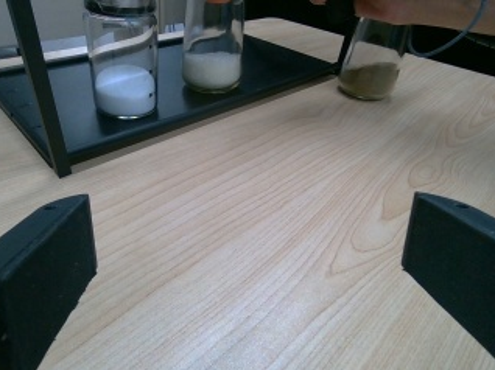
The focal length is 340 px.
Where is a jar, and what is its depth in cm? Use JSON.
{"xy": [214, 16], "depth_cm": 32.8}
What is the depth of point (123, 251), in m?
0.196
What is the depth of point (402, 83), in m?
0.471
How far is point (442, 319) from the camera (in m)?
0.177
